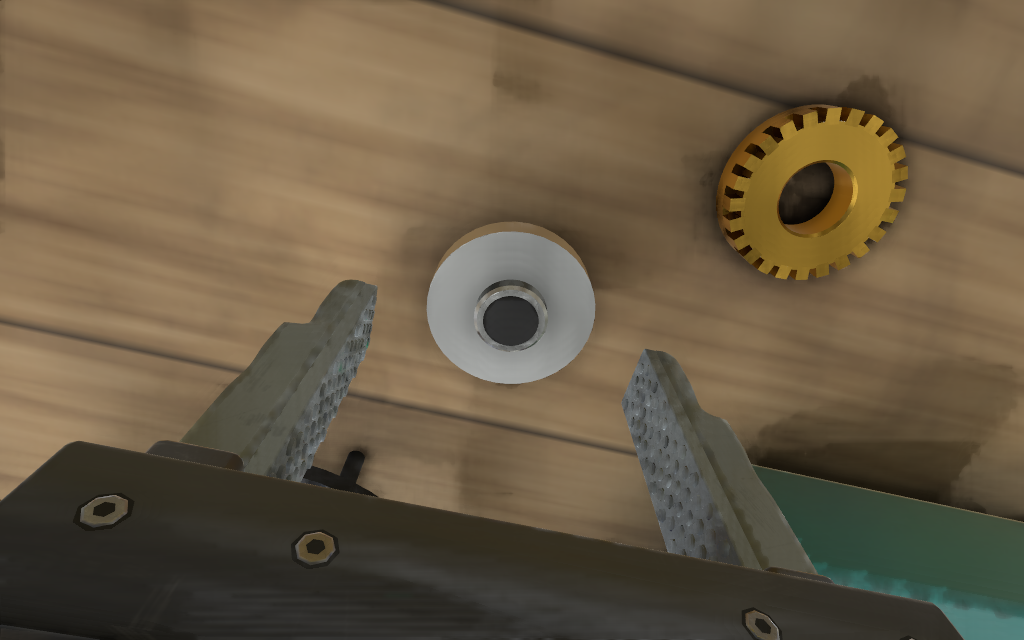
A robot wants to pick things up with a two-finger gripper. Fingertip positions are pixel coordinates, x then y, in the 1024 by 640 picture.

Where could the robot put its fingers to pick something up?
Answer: [[738, 286], [878, 78]]

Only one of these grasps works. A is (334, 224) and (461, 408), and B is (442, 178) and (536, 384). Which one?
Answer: B

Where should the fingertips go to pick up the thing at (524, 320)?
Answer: [[407, 282], [613, 285]]

